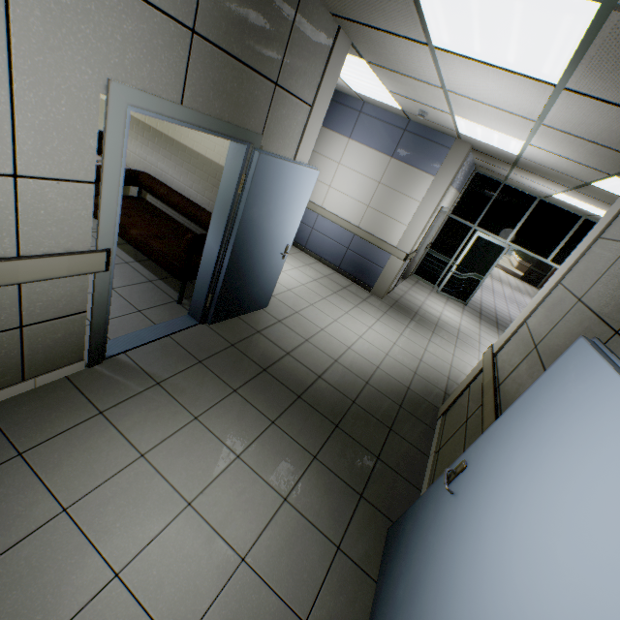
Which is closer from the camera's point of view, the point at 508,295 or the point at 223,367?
the point at 223,367

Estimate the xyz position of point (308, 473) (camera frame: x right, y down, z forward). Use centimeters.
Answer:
(-1, 141, 267)

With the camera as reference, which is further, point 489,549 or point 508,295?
point 508,295

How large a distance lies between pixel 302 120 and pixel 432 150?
354 cm

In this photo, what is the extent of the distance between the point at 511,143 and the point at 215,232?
13.5 ft

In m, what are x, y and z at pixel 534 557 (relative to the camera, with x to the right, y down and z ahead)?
(0.80, 0.89, 1.11)

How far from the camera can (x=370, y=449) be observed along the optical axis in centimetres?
316

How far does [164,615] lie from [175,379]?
170 centimetres

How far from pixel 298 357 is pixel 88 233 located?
257cm

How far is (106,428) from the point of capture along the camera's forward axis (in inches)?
91.7

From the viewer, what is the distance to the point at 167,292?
4051 mm

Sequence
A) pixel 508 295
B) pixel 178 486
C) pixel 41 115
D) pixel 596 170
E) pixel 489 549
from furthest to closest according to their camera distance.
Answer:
pixel 508 295
pixel 596 170
pixel 178 486
pixel 41 115
pixel 489 549

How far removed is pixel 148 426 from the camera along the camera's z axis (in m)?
2.47

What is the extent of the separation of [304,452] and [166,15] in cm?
326

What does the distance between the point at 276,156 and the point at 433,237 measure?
7066mm

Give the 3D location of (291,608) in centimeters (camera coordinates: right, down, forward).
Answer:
(-11, 181, 188)

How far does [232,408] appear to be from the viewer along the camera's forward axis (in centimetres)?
292

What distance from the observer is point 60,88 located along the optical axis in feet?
5.18

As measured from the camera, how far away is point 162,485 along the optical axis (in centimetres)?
216

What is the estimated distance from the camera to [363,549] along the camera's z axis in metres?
2.32

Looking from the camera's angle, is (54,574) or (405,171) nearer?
(54,574)

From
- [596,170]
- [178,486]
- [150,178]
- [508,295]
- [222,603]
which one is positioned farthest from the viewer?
[508,295]

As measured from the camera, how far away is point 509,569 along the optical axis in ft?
3.88
